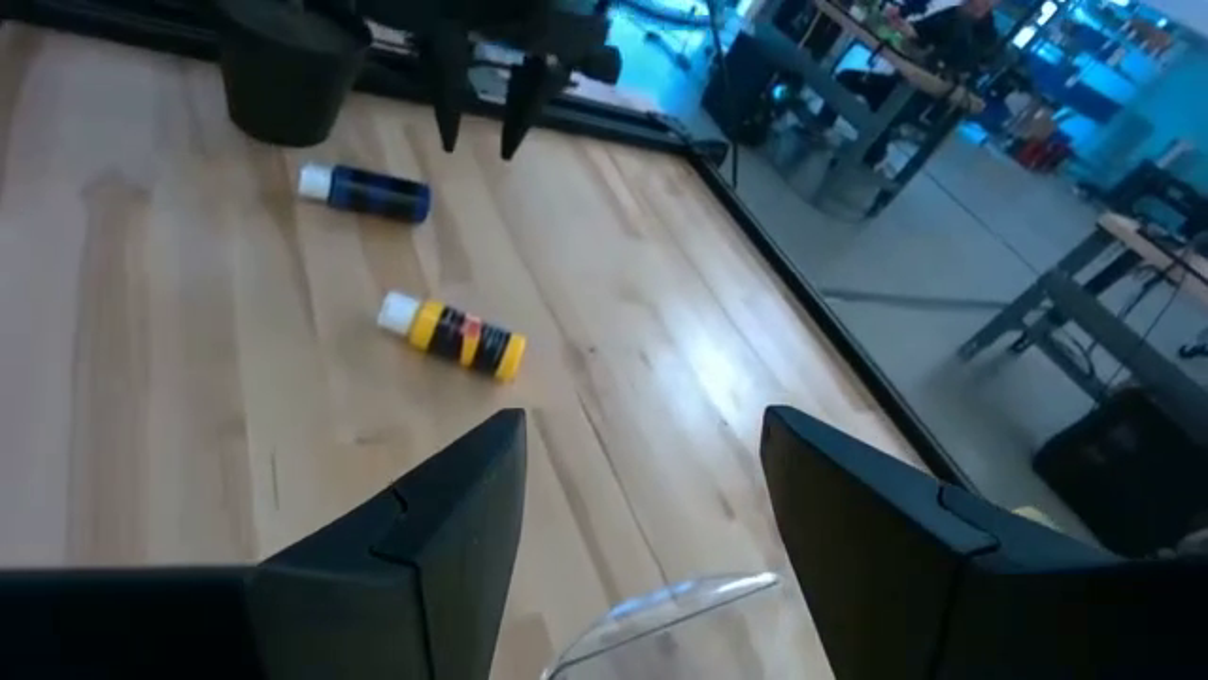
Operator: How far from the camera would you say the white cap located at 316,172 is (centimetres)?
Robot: Approx. 47.4 centimetres
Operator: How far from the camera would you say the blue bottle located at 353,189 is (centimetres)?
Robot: Approx. 48.4 centimetres
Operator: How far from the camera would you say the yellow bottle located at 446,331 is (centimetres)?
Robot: Approx. 41.9 centimetres
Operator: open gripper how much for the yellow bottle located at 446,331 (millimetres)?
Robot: Approx. 32 millimetres
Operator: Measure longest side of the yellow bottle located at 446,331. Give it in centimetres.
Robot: Approx. 10.0 centimetres
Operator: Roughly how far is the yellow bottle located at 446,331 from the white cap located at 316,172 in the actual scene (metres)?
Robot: Approx. 0.177 metres
